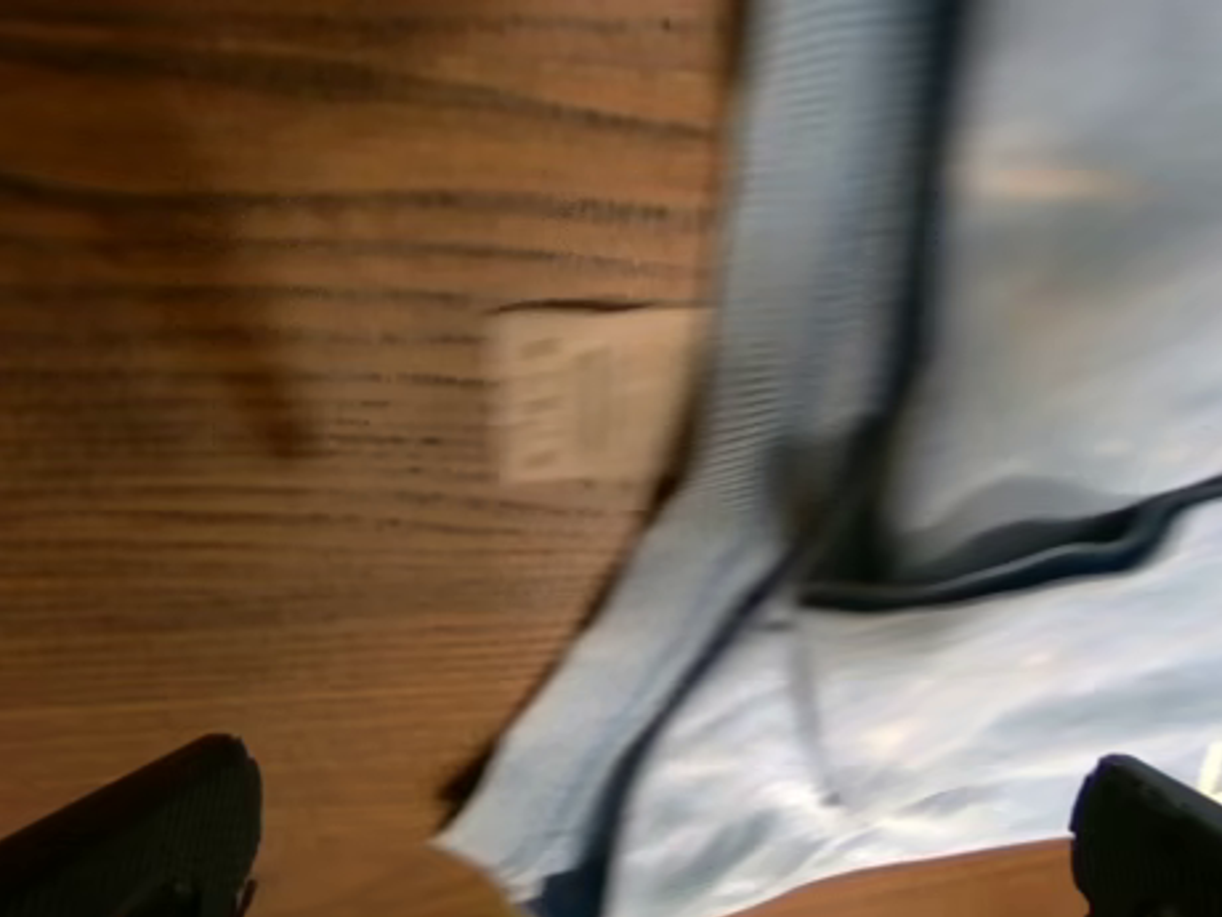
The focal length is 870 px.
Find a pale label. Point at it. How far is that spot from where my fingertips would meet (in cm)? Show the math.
Where the fingertips would meet: at (664, 786), depth ≈ 9.5 cm
Pale label: at (577, 394), depth ≈ 10.8 cm
Forward = object depth − fingertip depth = 10.8 − 9.5 = 1.3 cm
Right of the fingertips ≈ -1.1 cm
Down from the fingertips ≈ -4.4 cm
Distance = √(forward² + right² + down²) = √(1.3² + (-1.1)² + (-4.4)²) = 4.7 cm
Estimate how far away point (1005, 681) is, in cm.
16.9
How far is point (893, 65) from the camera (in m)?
0.085
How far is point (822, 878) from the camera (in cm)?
22.2
